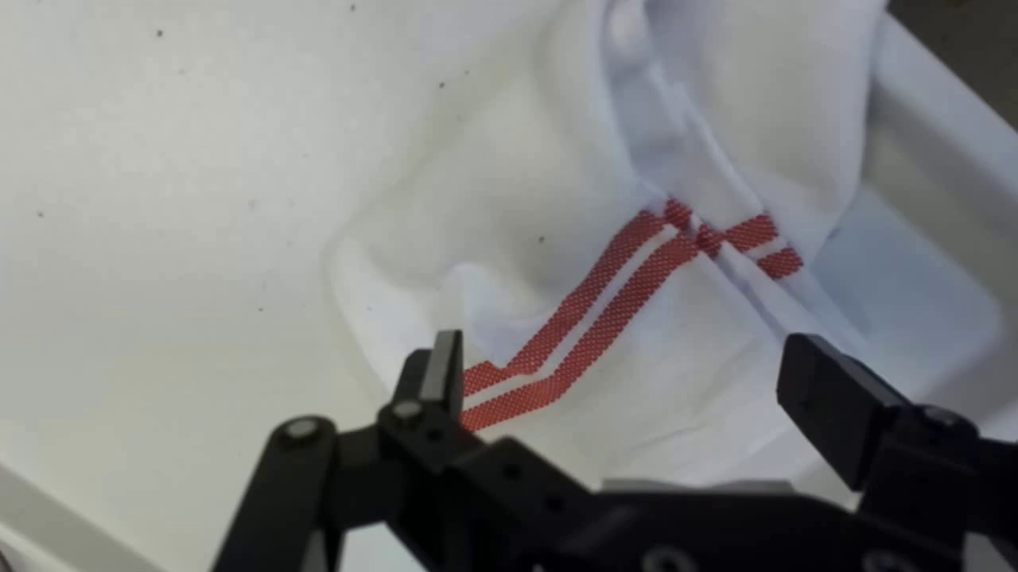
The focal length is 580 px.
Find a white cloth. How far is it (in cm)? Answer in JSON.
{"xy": [577, 237], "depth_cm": 21.9}
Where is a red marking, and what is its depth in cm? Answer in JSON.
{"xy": [528, 398], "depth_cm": 25.0}
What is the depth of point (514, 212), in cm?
22.1
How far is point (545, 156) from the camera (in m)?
0.210
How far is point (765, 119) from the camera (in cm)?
19.4
